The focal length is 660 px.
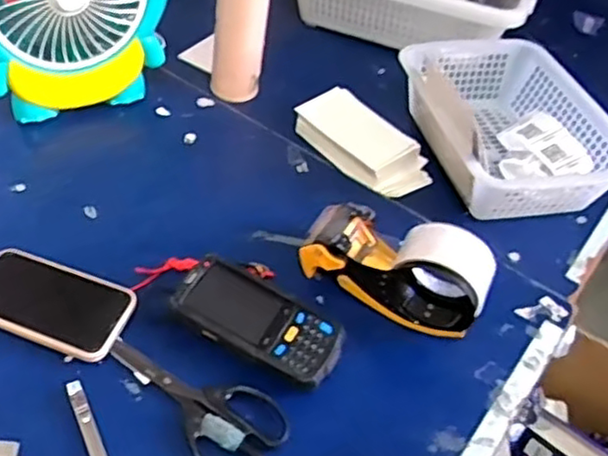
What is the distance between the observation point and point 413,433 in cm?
57.9

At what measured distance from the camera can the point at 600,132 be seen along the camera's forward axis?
79.7cm

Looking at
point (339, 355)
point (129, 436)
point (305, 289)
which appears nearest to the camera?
point (129, 436)

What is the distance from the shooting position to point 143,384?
0.56 metres

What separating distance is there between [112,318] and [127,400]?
0.08m

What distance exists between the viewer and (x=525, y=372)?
25.10 inches

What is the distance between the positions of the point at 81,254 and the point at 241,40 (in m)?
0.34

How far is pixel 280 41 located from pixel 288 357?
572 mm

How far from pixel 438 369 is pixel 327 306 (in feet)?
0.37

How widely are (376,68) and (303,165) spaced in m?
0.27

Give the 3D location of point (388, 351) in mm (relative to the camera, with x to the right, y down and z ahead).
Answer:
(74, 111, 631)

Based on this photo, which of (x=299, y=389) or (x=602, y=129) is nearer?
(x=299, y=389)

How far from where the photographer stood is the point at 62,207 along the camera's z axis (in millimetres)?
695

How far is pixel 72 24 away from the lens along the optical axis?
73.3 cm

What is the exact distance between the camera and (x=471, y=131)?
0.71 m

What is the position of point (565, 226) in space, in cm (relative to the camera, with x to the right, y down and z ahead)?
(29.6, -0.4, 80.5)

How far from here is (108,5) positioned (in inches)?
29.11

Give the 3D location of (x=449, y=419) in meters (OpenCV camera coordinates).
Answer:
(0.120, 0.160, 0.593)

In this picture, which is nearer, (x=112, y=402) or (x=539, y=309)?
(x=112, y=402)

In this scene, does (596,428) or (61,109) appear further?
(596,428)

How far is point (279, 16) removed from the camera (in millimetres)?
1003

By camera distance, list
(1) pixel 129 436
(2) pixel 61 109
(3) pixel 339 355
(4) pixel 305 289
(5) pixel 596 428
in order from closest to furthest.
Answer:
(1) pixel 129 436 < (3) pixel 339 355 < (4) pixel 305 289 < (2) pixel 61 109 < (5) pixel 596 428

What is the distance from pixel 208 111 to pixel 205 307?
339 millimetres
